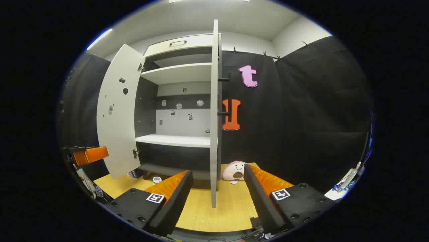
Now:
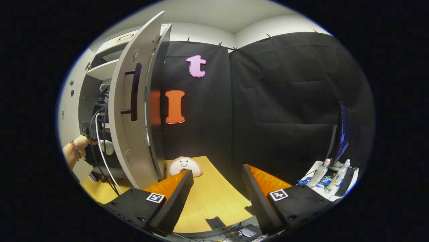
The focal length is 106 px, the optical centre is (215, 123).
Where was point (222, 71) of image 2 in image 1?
[272, 81]
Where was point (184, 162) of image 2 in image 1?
[239, 165]
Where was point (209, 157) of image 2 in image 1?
[260, 163]
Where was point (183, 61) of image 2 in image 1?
[235, 71]
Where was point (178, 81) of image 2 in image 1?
[233, 90]
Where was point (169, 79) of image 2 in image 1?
[225, 88]
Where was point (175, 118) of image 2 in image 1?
[231, 126]
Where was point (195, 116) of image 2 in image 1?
[250, 124]
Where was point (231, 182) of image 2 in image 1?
hidden
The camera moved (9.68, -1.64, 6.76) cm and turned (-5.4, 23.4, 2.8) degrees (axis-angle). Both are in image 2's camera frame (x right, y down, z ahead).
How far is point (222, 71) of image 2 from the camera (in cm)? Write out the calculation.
Match in image 1: (272, 81)
Lens distortion: too large to triangulate
Depth by eye: about 95.4 cm
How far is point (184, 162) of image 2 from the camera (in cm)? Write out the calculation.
Match in image 1: (239, 165)
Lens distortion: too large to triangulate
Depth by eye: about 61.0 cm
